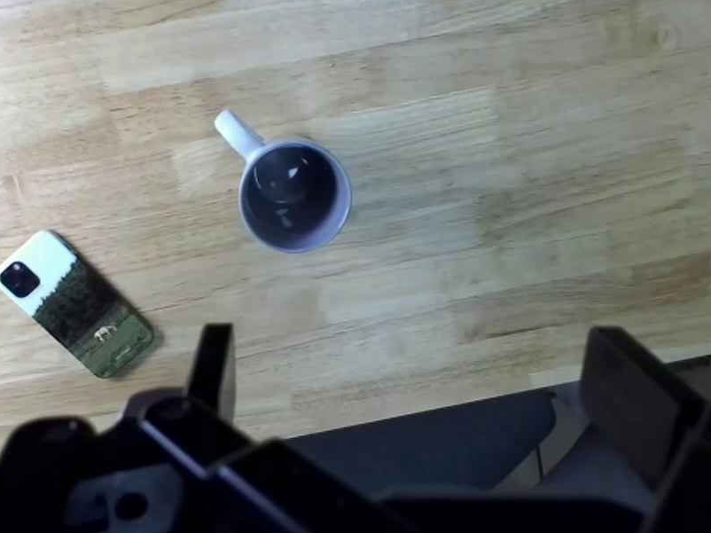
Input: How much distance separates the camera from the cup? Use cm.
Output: 59.7 cm.
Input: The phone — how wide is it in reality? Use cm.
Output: 7.6 cm.
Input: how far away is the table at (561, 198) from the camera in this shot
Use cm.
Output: 63.5 cm.
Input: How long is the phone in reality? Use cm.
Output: 15.4 cm.
